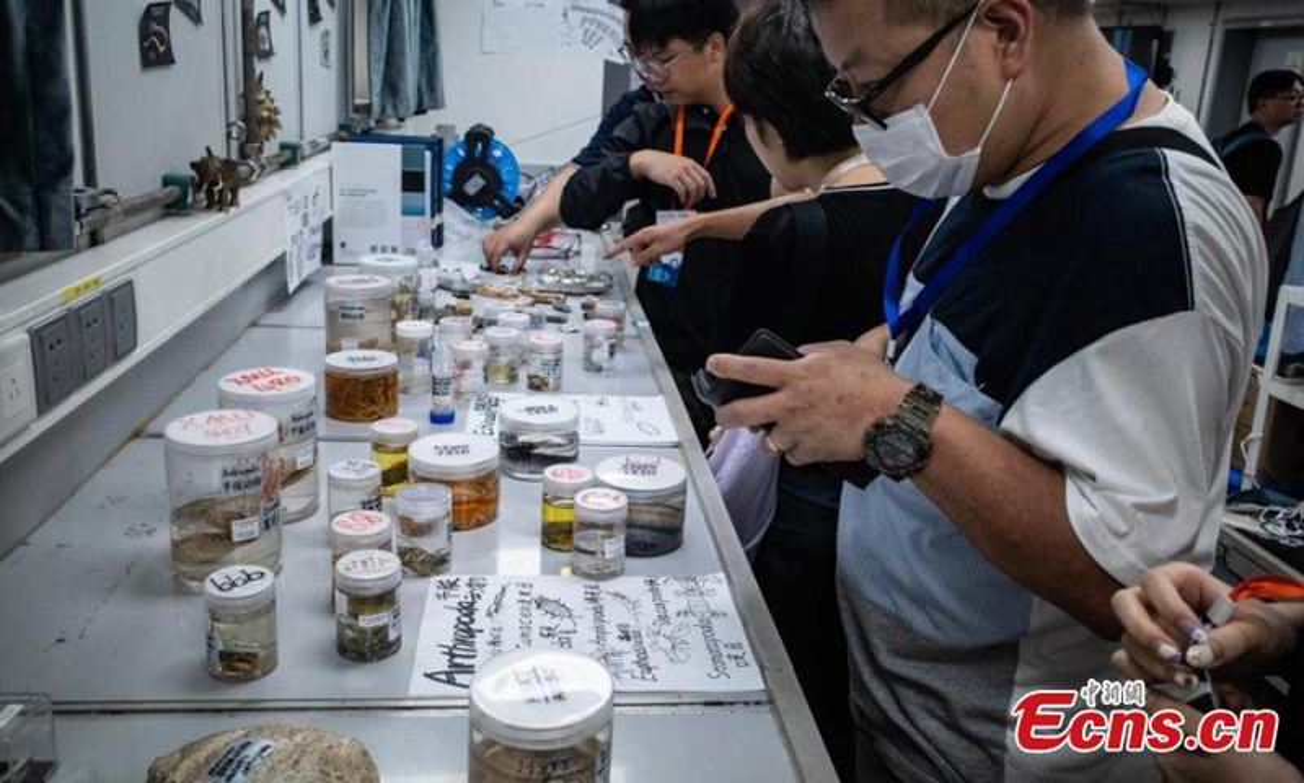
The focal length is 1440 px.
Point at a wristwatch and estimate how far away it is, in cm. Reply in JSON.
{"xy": [903, 436], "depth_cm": 103.3}
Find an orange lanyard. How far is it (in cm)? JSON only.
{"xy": [713, 136], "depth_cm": 214.7}
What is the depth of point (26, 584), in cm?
116.7
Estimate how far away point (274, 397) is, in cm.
125.4
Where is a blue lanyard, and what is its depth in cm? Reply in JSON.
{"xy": [998, 217], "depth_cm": 108.2}
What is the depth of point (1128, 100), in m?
1.049
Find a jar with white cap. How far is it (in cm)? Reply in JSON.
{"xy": [222, 493], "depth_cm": 113.9}
